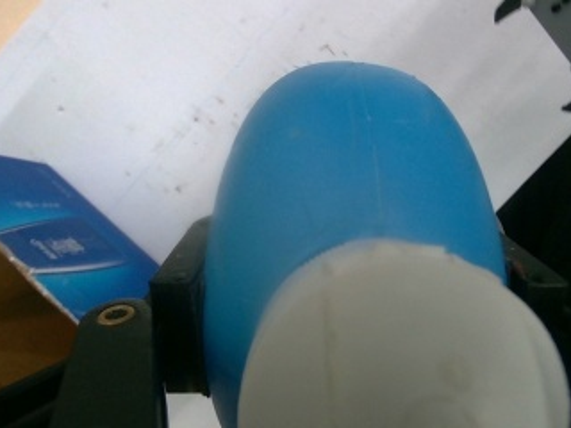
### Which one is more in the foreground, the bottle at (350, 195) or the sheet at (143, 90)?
the bottle

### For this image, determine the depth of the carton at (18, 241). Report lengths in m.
0.282 m

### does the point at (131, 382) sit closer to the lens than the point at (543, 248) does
yes

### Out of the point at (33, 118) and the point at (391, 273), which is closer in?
the point at (391, 273)

